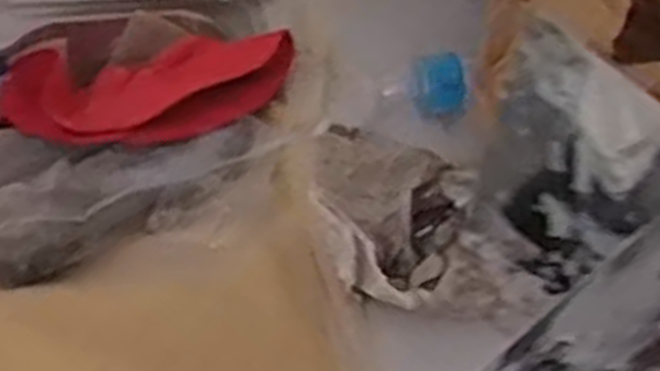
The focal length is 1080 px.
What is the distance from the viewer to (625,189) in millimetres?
414

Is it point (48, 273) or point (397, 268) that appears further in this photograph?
point (48, 273)

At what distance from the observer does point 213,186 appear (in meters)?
1.012

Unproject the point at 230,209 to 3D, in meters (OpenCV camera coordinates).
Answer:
(-0.092, 0.022, 0.988)

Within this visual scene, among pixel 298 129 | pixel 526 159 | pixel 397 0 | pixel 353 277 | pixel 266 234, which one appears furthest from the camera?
pixel 397 0

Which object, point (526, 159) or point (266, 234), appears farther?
point (266, 234)

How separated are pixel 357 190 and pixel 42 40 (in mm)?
450

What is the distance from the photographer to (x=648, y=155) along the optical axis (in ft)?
1.337

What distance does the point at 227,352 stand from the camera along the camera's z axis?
826 millimetres

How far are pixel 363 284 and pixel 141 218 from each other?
24.0 cm

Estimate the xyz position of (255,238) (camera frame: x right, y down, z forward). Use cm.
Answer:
(-6.6, 4.7, 95.4)

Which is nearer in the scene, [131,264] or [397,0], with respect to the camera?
[131,264]

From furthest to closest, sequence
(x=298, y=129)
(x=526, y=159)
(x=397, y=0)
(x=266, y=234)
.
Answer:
1. (x=397, y=0)
2. (x=298, y=129)
3. (x=266, y=234)
4. (x=526, y=159)

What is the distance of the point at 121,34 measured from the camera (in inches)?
47.09

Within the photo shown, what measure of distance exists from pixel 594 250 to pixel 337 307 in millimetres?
490

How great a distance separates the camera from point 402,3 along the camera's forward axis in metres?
1.209

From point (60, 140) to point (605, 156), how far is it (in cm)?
72.3

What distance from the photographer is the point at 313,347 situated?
859 millimetres

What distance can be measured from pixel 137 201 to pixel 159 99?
0.350ft

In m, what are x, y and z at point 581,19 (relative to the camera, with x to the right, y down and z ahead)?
(0.206, -0.136, 0.905)

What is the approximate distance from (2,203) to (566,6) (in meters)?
0.524

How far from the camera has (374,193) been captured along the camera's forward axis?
3.118 feet

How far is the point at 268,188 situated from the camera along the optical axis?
100.8 centimetres
